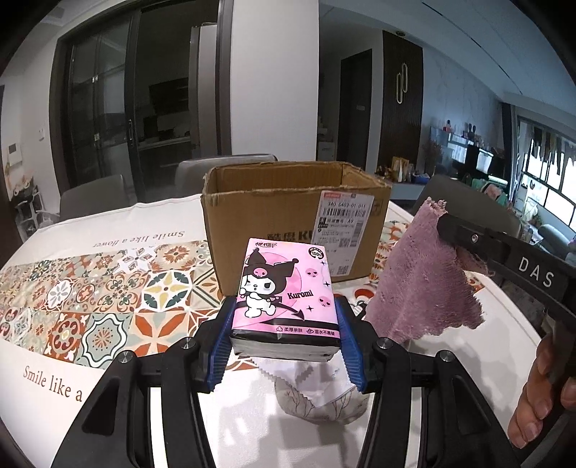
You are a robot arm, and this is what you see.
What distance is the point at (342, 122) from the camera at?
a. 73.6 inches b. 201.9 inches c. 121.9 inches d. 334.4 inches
c. 121.9 inches
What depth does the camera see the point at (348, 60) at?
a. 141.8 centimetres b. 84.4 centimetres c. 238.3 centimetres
c. 238.3 centimetres
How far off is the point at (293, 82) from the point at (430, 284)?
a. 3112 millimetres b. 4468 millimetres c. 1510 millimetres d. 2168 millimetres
c. 1510 millimetres
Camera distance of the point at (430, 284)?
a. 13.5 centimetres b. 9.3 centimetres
a. 13.5 centimetres
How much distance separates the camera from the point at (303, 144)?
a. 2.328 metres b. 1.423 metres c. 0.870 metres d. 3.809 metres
b. 1.423 metres
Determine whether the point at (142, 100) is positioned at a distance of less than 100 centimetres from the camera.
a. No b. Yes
a. No
